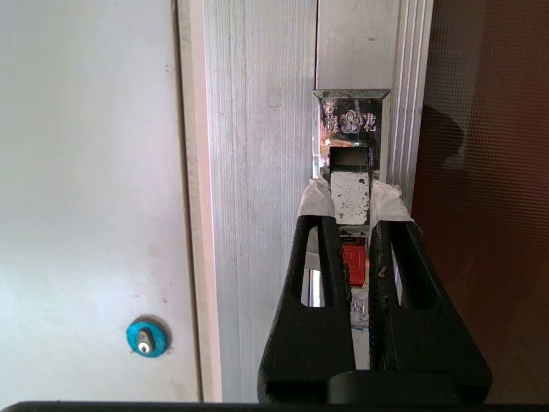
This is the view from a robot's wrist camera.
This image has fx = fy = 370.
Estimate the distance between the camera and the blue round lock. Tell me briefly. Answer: Approximately 40.1cm.
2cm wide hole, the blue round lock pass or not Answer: No.
